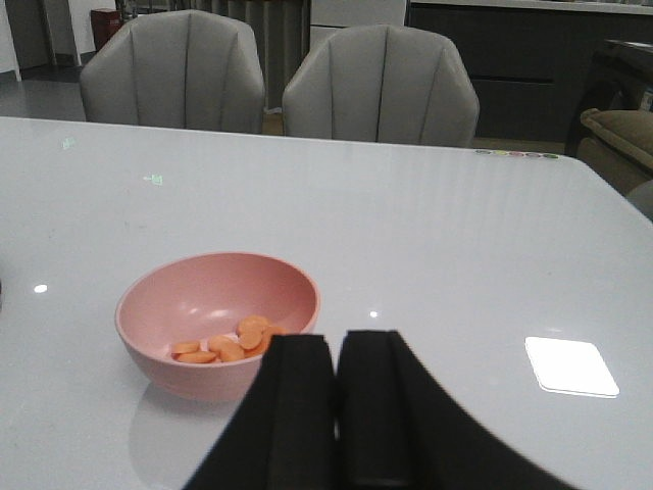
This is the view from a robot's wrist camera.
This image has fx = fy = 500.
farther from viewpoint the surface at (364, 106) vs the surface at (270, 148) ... the surface at (364, 106)
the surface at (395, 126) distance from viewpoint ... 132.8 centimetres
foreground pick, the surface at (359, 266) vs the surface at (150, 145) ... the surface at (359, 266)
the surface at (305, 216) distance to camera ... 61.3 centimetres
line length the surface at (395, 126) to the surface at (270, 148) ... 57.4 centimetres
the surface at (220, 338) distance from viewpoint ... 38.2 centimetres
